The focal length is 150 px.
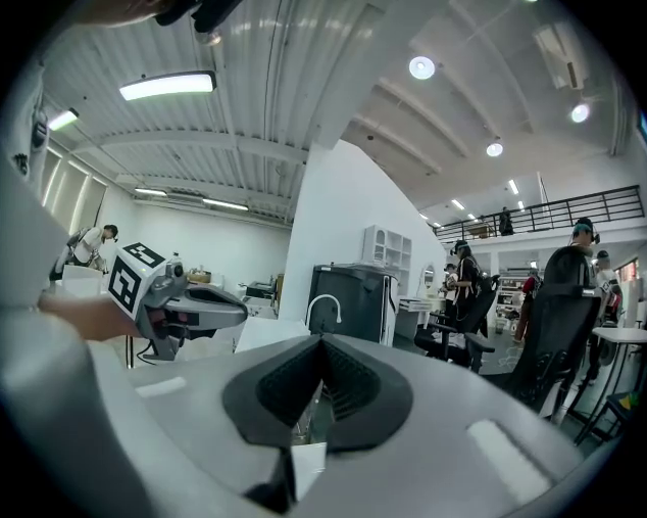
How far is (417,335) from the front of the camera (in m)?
1.285

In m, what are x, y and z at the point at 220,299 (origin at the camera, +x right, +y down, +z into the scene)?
(-0.151, 0.061, 0.199)

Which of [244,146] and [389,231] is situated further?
[389,231]

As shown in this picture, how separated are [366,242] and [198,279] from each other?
4091mm

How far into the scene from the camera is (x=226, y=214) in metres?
3.869

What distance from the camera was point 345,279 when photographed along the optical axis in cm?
110.5

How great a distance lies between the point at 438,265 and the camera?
3.314 meters

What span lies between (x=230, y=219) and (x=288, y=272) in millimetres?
3767

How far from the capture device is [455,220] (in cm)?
487.1

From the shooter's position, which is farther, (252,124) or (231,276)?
(231,276)

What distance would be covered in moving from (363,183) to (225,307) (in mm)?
2891

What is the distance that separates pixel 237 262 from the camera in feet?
13.468

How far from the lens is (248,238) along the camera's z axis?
4223mm

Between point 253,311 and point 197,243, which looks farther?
point 197,243

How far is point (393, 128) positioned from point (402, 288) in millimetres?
5091

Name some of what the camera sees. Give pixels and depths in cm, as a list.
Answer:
- black cabinet [347, 298]: 106.1 cm

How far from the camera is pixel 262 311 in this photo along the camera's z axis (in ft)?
4.891

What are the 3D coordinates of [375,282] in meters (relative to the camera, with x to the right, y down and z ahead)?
(0.368, 0.168, 1.060)
